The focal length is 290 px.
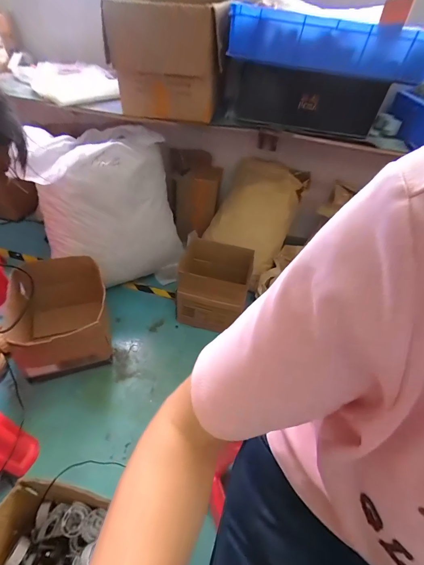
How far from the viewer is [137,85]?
35.12 inches

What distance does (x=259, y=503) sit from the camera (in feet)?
1.157

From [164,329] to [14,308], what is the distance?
1.735ft

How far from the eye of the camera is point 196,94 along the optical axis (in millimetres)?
941

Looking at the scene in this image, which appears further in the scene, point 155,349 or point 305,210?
point 305,210

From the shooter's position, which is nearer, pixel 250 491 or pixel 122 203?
pixel 250 491

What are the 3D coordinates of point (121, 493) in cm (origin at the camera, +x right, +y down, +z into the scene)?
(-6.3, 14.6, 19.9)

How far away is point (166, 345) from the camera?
111.4 cm

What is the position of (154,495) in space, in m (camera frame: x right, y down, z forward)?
(-0.039, 0.147, 0.197)

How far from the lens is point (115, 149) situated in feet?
3.355

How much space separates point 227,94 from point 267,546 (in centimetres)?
117.4

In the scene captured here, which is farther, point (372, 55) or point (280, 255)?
point (280, 255)

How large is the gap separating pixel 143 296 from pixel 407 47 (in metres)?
1.230

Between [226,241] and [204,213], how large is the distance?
0.605ft

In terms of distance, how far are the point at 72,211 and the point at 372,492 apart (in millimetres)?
1100

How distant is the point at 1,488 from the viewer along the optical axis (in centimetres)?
75.6

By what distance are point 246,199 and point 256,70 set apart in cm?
50.7

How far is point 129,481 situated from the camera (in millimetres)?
204

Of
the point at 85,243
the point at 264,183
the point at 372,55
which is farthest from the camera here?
the point at 264,183

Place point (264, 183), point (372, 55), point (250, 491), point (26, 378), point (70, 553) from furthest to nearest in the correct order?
1. point (264, 183)
2. point (26, 378)
3. point (372, 55)
4. point (70, 553)
5. point (250, 491)

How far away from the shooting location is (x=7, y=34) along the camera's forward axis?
119.7 cm

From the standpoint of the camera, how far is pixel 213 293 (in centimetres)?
106.0

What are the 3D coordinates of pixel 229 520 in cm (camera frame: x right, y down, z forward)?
(2.3, 31.3, 37.6)
